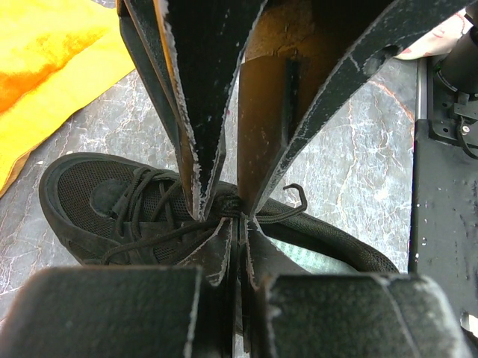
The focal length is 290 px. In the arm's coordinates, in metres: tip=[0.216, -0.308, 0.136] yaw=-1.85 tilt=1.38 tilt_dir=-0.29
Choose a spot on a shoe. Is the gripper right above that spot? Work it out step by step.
Shoe: pixel (115, 210)
Going straight down, the gripper lands at: (240, 216)
Gap right in the picture ≈ -0.083 m
Gap up in the picture ≈ 0.021 m
Picture right, in the arm's axes = (cos(yaw), sin(yaw)) = (cos(-1.85), sin(-1.85)) = (-0.276, -0.961)
Picture up, in the arm's axes = (-sin(yaw), cos(yaw)) = (0.961, -0.276)
Move = gap right × picture right + gap up × picture up = -0.083 × (-0.276, -0.961) + 0.021 × (0.961, -0.276) = (0.043, 0.074) m
Goal = tip + move = (0.216, -0.308) + (0.043, 0.074) = (0.259, -0.234) m
Distance to move = √(0.043² + 0.074²) = 0.086 m
Lined up (within 0.02 m)? 0.086 ≥ 0.02, so no
